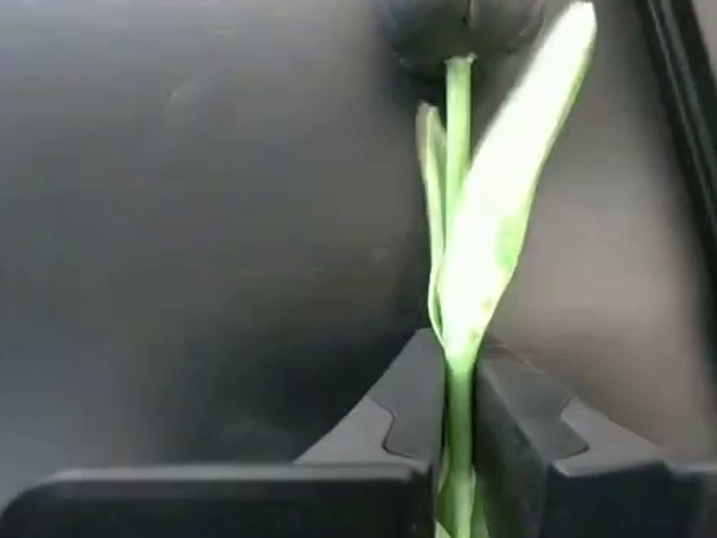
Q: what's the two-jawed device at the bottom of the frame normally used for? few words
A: gripping and holding objects
Q: Which one is less deep in the scene, the surface at 490,13 or the surface at 405,111?
A: I'd say the surface at 490,13.
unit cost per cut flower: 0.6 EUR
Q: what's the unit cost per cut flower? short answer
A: 0.6 EUR
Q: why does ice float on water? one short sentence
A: Ice is less dense than liquid water.
Q: How far does the camera sit from the green stem seen at 457,175?
A: Maybe 106 millimeters.
Q: How far is it from the green stem seen at 457,175 over to the surface at 246,146?
A: Just about 55 millimeters.
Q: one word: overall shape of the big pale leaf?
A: elongated
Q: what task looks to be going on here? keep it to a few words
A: gripping a plant by its stem
